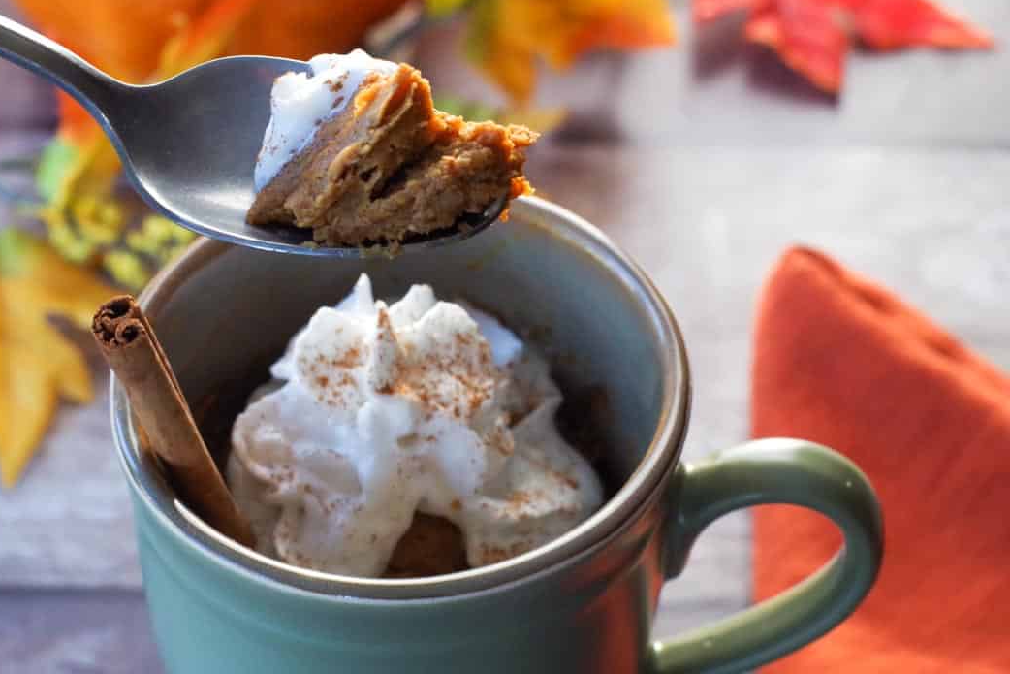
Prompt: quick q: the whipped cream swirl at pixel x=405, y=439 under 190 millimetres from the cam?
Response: No.

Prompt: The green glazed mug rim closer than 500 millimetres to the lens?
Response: Yes.

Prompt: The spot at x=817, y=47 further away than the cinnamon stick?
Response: Yes.

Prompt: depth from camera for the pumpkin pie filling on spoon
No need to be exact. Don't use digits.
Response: Three hundred nineteen millimetres.

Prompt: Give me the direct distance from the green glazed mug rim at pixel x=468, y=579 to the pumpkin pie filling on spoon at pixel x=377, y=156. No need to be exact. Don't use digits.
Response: Sixty-nine millimetres.

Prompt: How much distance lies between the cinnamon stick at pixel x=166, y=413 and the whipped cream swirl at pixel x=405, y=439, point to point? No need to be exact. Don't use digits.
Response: Fifty-one millimetres.

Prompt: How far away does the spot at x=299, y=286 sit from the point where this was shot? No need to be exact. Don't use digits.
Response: Three hundred seventy-six millimetres.

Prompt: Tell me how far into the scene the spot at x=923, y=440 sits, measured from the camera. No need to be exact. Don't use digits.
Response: Four hundred twenty millimetres.

